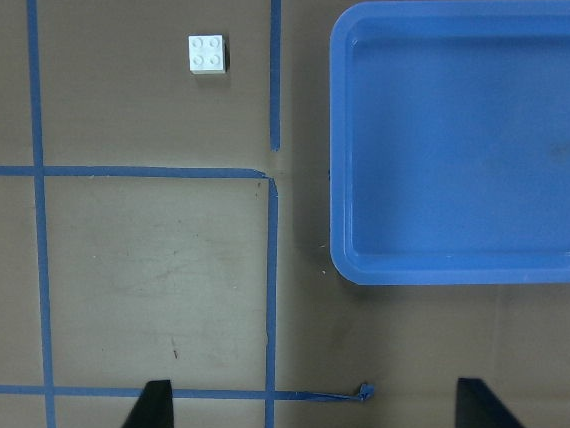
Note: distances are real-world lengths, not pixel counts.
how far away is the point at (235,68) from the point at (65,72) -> ~17.0 centimetres
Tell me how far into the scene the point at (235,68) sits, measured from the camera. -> ~46.0 centimetres
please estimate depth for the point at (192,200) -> ~47.6 centimetres
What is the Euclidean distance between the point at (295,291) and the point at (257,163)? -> ~14.0 centimetres
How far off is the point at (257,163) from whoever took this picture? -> ~47.0 centimetres
